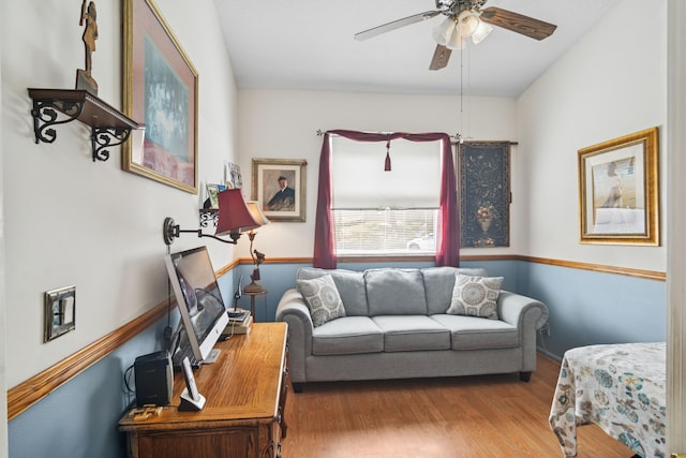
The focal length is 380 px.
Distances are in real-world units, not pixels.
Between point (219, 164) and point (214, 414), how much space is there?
2.12 m

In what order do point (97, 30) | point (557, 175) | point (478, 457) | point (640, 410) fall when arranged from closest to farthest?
point (97, 30) < point (640, 410) < point (478, 457) < point (557, 175)

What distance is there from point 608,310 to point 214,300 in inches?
118

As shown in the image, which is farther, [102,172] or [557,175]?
[557,175]

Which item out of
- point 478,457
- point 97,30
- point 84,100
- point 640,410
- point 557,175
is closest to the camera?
point 84,100

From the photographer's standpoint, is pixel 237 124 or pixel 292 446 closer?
pixel 292 446

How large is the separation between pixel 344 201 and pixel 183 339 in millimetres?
2572

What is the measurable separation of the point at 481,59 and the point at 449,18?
5.34 feet

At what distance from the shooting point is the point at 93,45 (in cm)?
99

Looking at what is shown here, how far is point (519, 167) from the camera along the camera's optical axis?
4242 millimetres

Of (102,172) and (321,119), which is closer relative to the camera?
(102,172)

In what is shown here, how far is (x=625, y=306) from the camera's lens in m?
2.89

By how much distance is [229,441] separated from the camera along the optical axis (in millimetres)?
1169

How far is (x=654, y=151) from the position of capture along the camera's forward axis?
260 cm

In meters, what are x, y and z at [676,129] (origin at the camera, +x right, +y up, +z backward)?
(0.55, 0.16, -0.63)

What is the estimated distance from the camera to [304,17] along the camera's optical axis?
9.67 ft

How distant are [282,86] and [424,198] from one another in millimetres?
1892

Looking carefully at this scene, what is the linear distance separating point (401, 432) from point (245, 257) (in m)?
2.25

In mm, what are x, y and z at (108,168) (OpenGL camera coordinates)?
(-715, 183, -1168)

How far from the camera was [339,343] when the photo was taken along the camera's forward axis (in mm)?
2949

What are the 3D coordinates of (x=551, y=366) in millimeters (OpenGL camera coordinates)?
(1902, -1251, -3490)

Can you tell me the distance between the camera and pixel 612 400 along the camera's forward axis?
1791 mm

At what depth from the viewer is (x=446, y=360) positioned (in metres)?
3.07
